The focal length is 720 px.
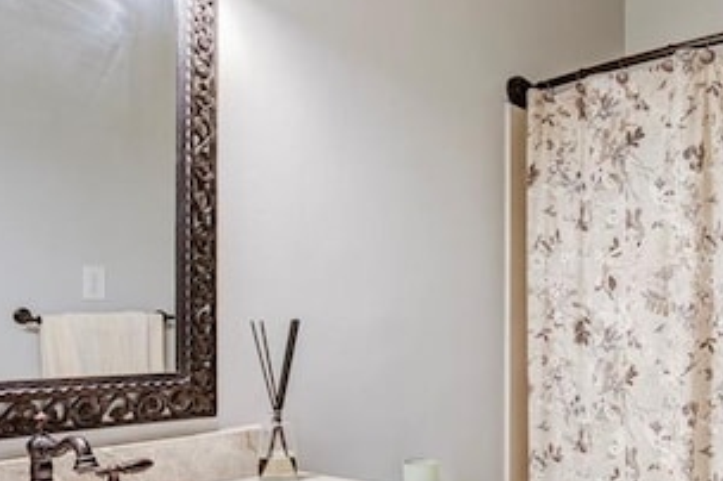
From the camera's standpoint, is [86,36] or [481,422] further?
[481,422]

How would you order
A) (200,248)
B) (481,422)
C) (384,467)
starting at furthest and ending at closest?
(481,422)
(384,467)
(200,248)

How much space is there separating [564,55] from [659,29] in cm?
58

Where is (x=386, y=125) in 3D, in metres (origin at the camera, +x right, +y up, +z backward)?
(0.07, 0.28, -1.82)

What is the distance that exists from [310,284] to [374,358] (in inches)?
10.3

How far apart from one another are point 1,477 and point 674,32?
262 centimetres

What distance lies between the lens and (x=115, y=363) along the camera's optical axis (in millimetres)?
1292

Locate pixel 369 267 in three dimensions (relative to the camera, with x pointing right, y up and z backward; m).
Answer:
(0.03, -0.07, -1.73)

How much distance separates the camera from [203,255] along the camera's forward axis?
141 centimetres

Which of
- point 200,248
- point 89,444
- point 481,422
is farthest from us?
point 481,422

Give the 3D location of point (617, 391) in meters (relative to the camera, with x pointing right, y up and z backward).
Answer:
(0.70, -0.41, -1.85)

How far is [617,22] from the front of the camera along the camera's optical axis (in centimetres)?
282

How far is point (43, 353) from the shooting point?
1.22 metres

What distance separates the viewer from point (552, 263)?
204 cm

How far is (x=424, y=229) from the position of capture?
1.90 metres

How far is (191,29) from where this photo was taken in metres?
1.45

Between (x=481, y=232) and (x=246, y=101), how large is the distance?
0.84 m

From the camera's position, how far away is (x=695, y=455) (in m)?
1.68

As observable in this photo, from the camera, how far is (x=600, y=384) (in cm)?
189

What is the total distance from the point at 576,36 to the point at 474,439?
4.83ft

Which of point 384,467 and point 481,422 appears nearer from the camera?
point 384,467

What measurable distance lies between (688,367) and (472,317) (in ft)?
2.01

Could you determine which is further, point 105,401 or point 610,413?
point 610,413
